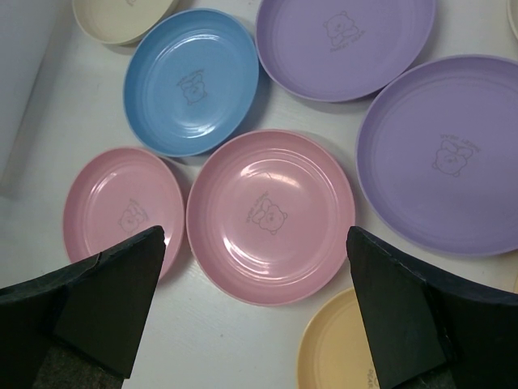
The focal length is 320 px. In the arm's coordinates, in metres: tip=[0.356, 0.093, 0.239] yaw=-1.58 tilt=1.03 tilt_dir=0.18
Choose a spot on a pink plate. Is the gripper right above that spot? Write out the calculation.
Pink plate: at (270, 206)
Where the gripper would land: (323, 233)
Offset right in the picture ~ -0.062 m
Offset up in the picture ~ 0.032 m
Picture right, in the arm's axes = (cos(yaw), sin(yaw)) = (cos(-1.58), sin(-1.58)) = (-0.009, -1.000)
Picture up, in the arm's axes = (-sin(yaw), cos(yaw)) = (1.000, -0.009)
Move = offset right * picture right + offset up * picture up = -0.062 * (-0.009, -1.000) + 0.032 * (1.000, -0.009) = (0.033, 0.062) m
New position = tip + move = (0.356, 0.093) + (0.033, 0.062) = (0.389, 0.155) m
Distance to move = sqrt(0.033**2 + 0.062**2) = 0.070 m
Lined up (within 0.02 m)? 0.070 >= 0.02, so no
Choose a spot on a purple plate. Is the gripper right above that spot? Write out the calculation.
Purple plate: at (328, 50)
Where the gripper would land: (323, 233)
Offset right in the picture ~ 0.011 m
Offset up in the picture ~ 0.215 m
Picture right, in the arm's axes = (cos(yaw), sin(yaw)) = (cos(-1.58), sin(-1.58)) = (-0.009, -1.000)
Picture up, in the arm's axes = (-sin(yaw), cos(yaw)) = (1.000, -0.009)
Move = offset right * picture right + offset up * picture up = 0.011 * (-0.009, -1.000) + 0.215 * (1.000, -0.009) = (0.215, -0.013) m
New position = tip + move = (0.356, 0.093) + (0.215, -0.013) = (0.571, 0.080) m
Distance to move = sqrt(0.215**2 + (-0.013)**2) = 0.215 m
Lined up (within 0.02 m)? 0.215 >= 0.02, so no
